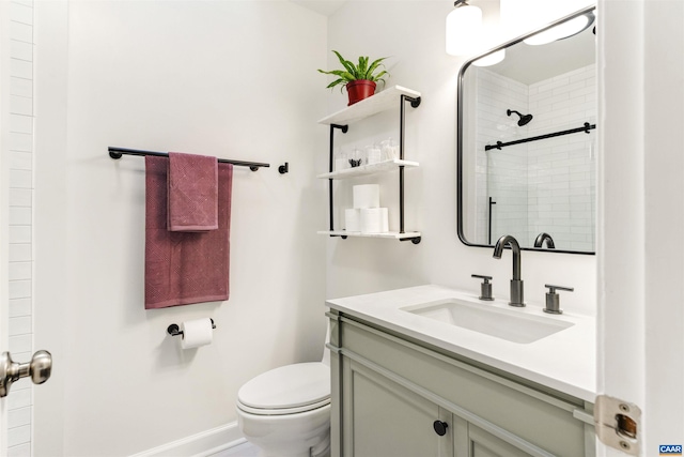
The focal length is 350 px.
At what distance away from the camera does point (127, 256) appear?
5.30 ft

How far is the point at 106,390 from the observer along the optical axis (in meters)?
1.56

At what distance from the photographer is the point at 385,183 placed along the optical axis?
5.81 feet

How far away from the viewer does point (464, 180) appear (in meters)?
1.39

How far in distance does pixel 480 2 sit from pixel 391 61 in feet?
1.64

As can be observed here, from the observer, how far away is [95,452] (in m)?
1.53

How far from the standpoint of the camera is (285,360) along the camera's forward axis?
208 centimetres

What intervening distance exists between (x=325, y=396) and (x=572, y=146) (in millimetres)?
1323

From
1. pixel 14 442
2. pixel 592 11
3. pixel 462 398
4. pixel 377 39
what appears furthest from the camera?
pixel 377 39

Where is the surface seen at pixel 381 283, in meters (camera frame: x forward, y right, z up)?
(1.79, 0.20, -0.28)

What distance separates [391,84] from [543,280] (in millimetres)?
1165

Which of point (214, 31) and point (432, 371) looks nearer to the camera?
point (432, 371)

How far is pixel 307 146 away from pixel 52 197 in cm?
128

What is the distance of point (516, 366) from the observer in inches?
27.4

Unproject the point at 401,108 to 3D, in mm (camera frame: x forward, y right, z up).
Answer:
(1555, 267, 539)

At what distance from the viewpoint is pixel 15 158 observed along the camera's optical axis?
1.34 metres

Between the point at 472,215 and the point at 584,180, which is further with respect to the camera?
the point at 472,215

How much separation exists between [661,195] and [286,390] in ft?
5.00

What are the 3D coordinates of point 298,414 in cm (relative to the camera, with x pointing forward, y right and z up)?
(139, -17, -75)

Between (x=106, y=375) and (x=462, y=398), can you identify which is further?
(x=106, y=375)

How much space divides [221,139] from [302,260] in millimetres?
840

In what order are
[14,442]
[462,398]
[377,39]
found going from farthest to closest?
[377,39]
[14,442]
[462,398]

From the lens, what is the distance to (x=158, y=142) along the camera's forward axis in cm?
169
